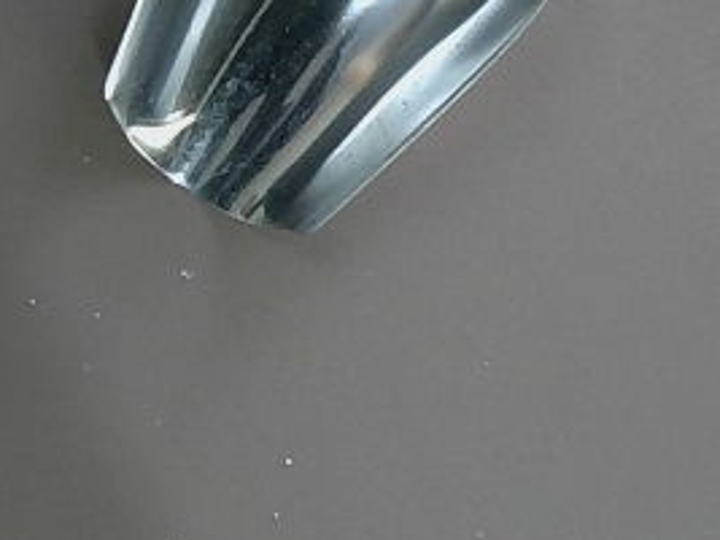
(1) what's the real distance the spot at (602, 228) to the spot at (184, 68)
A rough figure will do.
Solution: 0.13 m or so.
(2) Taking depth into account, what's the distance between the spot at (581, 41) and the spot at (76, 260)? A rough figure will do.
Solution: roughly 0.16 m
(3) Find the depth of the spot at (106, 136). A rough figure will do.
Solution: Around 0.35 m.
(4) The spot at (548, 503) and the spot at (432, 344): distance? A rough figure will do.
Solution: Looks like 0.06 m.
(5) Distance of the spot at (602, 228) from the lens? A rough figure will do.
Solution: 0.37 m, roughly.
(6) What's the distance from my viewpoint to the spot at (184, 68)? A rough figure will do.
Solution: Maybe 0.33 m.
